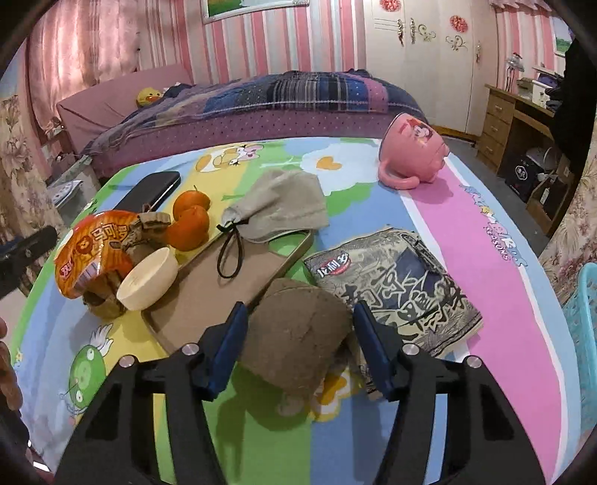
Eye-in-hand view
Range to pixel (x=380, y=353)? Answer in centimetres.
7.2 centimetres
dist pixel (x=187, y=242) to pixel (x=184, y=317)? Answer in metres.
0.072 metres
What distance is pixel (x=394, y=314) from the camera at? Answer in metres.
0.123 metres
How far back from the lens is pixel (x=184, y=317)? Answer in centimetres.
14.6 centimetres
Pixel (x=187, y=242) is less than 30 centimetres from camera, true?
Yes
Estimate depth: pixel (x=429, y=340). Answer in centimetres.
10.9 centimetres
